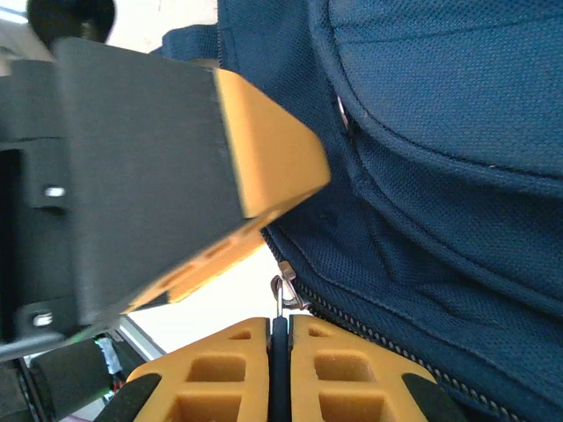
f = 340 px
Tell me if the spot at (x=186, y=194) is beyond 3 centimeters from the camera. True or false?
True.

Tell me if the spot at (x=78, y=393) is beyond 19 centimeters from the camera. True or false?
True.

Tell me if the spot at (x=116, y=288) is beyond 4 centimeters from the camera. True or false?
True.

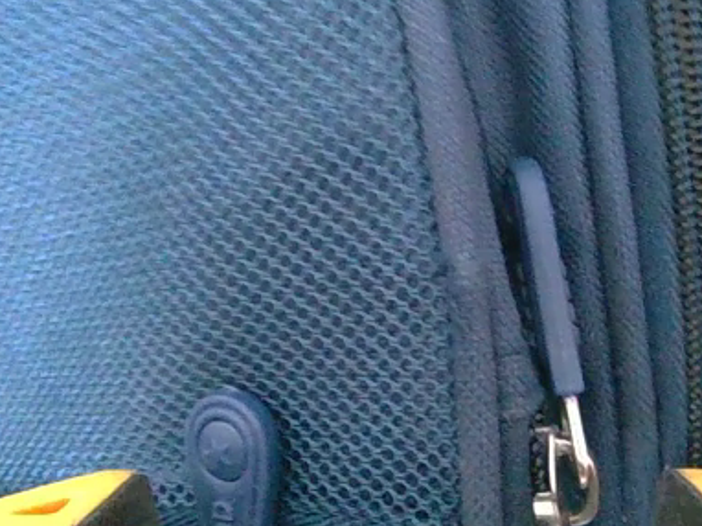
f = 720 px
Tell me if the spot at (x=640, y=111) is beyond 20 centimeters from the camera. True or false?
False.

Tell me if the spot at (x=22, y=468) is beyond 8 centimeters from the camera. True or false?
True.

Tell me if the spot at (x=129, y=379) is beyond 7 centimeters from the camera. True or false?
True.

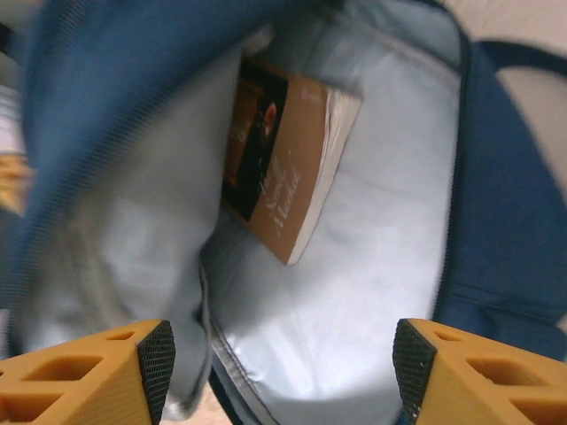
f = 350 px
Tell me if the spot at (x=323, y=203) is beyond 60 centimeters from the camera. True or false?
False.

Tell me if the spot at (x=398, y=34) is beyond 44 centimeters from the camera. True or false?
False.

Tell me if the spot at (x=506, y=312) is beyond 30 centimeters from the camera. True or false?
False.

